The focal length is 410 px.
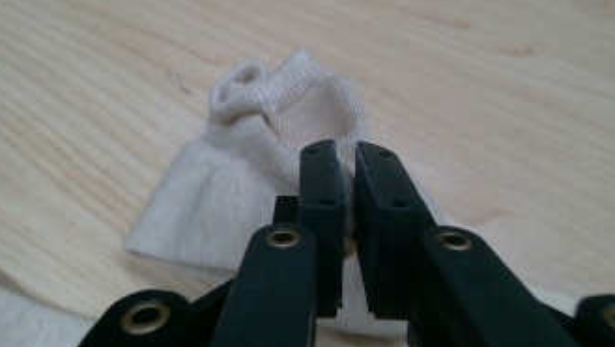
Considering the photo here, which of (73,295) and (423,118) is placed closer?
(73,295)

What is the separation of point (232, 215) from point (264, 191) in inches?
0.49

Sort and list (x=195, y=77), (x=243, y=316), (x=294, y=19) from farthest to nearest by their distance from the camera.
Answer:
(x=294, y=19), (x=195, y=77), (x=243, y=316)

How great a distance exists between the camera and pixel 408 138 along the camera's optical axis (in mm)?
166

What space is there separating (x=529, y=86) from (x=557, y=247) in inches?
3.14

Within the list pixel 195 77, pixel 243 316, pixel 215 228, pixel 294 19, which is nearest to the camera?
pixel 243 316

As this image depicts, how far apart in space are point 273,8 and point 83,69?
95 mm

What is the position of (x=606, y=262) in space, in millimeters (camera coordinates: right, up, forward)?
(105, -31, 141)

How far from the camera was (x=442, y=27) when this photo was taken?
0.20 metres

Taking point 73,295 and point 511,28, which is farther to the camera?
point 511,28

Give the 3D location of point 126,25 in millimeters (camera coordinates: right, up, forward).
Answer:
(-88, 72, 194)

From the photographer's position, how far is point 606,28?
0.692 feet

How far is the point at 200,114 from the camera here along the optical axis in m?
0.17

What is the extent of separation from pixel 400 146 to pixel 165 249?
9.7cm

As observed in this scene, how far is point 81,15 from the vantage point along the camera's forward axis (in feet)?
0.64

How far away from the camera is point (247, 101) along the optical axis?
0.486 ft

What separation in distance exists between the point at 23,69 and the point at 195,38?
0.07 metres

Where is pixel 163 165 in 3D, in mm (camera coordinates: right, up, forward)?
(-55, 3, 154)

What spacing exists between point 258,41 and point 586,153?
0.15m

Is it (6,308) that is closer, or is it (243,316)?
(243,316)

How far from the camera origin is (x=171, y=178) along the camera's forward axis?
13.5 centimetres

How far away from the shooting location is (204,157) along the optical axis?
13.4 cm

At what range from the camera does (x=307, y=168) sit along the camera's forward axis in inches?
3.63
